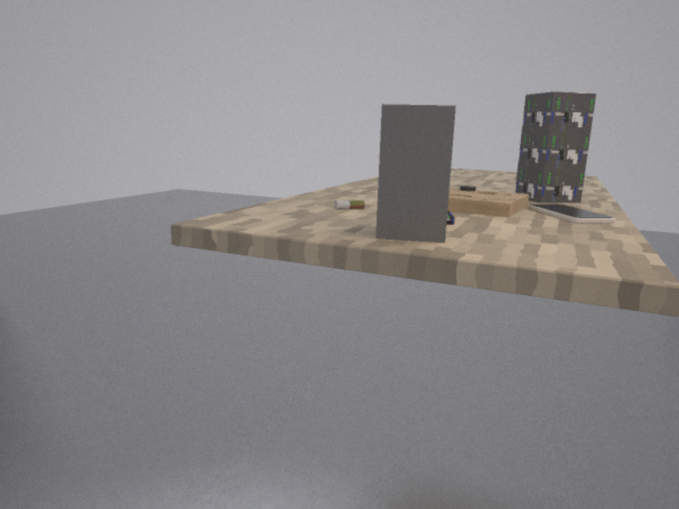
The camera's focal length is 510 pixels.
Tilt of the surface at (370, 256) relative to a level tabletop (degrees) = 89
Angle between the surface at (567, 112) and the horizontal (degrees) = 90
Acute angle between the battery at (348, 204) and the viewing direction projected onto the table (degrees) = 70
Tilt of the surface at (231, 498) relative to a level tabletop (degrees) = 0
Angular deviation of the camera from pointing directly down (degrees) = 76
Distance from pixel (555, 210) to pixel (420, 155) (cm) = 36.5
